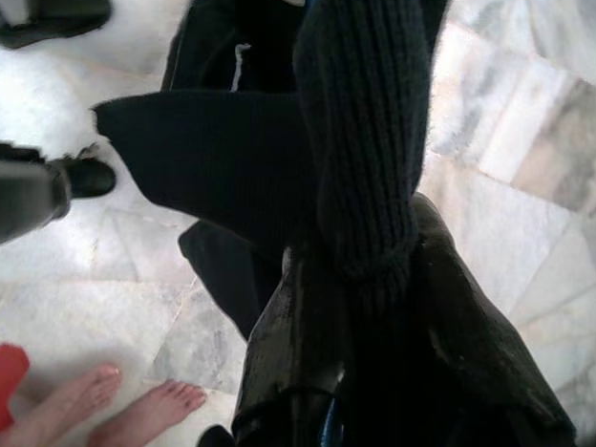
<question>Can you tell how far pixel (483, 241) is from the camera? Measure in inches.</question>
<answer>The distance from the camera to pixel (483, 241) is 36.8 in.</answer>
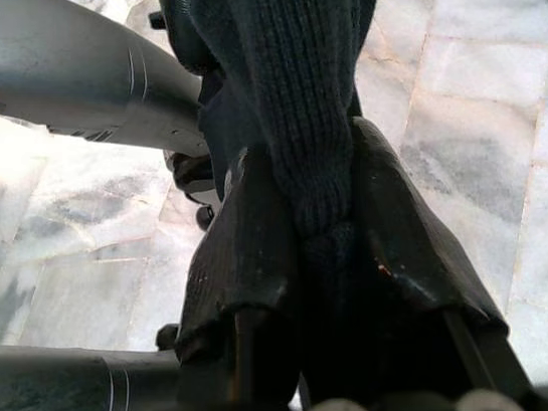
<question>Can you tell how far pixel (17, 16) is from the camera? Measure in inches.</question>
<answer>The distance from the camera to pixel (17, 16) is 9.2 in.</answer>
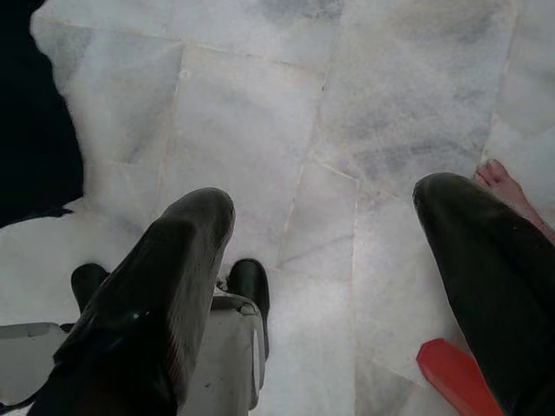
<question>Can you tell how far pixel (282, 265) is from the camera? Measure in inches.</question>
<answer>The distance from the camera to pixel (282, 265) is 25.1 in.</answer>
